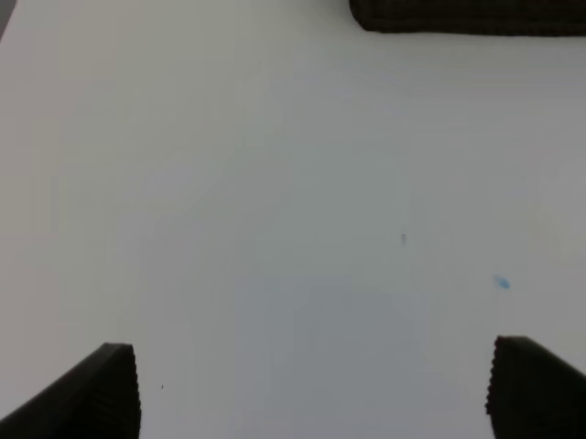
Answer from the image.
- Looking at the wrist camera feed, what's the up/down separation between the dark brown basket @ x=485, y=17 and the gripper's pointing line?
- up: 4.9cm
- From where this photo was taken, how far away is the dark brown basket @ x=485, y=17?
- 47.5cm
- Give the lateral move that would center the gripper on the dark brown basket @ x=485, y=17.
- right: 15.8cm
